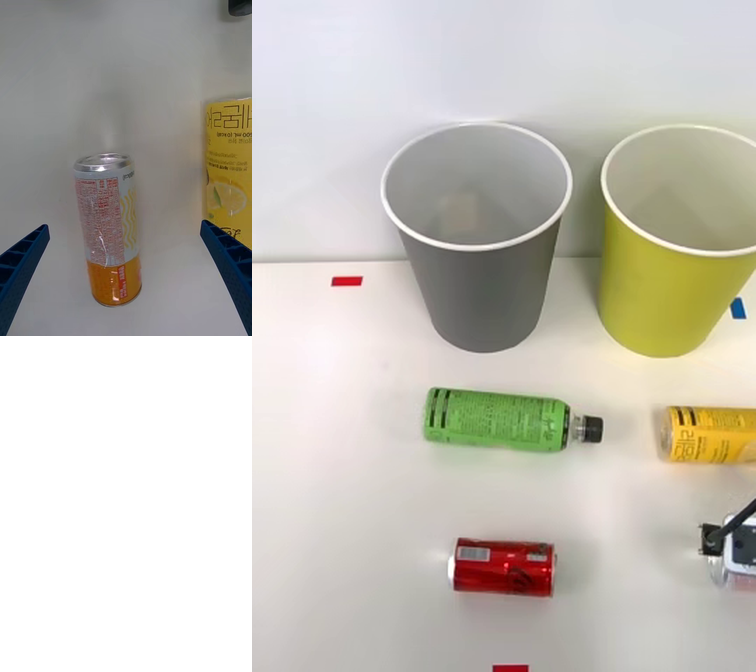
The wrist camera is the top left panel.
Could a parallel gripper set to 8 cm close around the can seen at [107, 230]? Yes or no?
yes
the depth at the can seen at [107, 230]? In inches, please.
roughly 6.5 in
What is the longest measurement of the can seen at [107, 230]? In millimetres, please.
roughly 140 mm
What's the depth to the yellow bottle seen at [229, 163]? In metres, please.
roughly 0.189 m
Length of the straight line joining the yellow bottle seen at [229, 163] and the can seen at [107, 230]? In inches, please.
roughly 4.9 in
